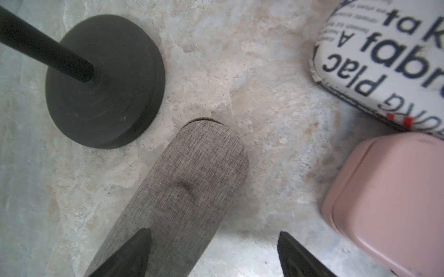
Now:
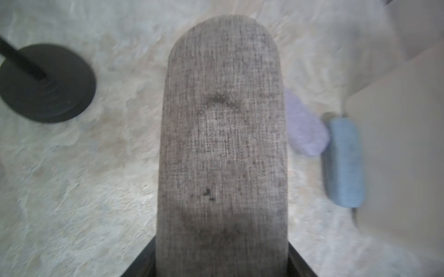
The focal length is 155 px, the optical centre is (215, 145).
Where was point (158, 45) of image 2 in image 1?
out of view
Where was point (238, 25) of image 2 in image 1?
moved
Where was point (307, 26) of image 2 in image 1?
out of view
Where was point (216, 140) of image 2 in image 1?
moved
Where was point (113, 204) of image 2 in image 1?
out of view
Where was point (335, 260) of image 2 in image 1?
out of view
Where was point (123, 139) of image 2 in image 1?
hidden
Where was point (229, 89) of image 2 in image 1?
moved
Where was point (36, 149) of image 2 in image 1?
[89, 187]
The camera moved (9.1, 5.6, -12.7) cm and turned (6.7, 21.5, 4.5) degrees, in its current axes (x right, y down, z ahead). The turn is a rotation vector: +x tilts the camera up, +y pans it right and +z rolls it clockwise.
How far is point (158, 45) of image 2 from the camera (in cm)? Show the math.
In image 1: out of view, so can't triangulate
Depth ≈ 27.1 cm
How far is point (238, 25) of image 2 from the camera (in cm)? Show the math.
In image 1: it moved, so can't triangulate
Depth ≈ 7.2 cm
